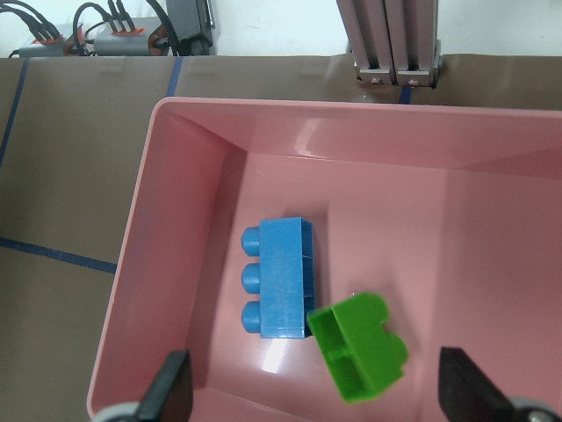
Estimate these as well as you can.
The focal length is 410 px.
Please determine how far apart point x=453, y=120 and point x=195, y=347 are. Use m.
0.289 m.
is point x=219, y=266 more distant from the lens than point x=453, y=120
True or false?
True.
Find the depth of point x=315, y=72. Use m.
0.387 m.
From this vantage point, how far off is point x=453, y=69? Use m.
0.343 m.
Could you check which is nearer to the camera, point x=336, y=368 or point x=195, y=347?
Point x=336, y=368.
